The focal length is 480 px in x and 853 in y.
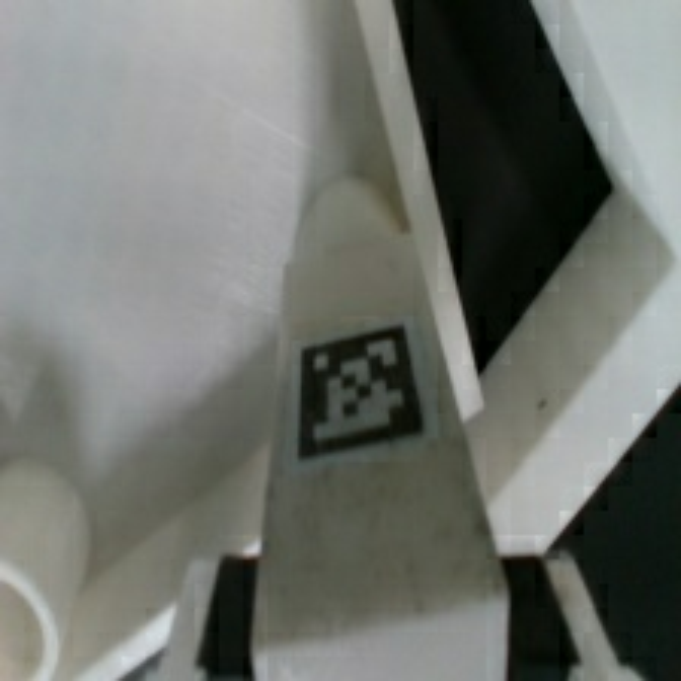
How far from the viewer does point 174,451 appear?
5.78 inches

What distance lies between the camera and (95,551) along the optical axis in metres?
0.165

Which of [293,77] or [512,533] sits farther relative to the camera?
[512,533]

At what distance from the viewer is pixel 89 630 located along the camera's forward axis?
0.159 meters

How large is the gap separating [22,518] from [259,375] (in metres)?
0.077

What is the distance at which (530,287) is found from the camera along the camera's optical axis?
147 mm

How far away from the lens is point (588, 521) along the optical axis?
0.175m

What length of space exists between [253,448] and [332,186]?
53 millimetres

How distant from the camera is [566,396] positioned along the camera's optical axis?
0.131 m

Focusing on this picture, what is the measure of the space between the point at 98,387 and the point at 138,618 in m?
0.044

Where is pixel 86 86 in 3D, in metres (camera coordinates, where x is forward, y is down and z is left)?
(0.112, -0.033, 0.060)

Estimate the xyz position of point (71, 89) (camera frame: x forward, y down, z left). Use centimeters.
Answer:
(11.2, -3.2, 6.4)

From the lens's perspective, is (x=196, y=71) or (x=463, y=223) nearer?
(x=196, y=71)

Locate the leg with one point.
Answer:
[372, 396]

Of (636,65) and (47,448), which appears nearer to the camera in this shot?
(636,65)

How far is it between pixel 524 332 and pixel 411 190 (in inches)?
2.24

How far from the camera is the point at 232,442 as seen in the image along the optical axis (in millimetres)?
143

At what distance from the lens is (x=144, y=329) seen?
0.131 metres
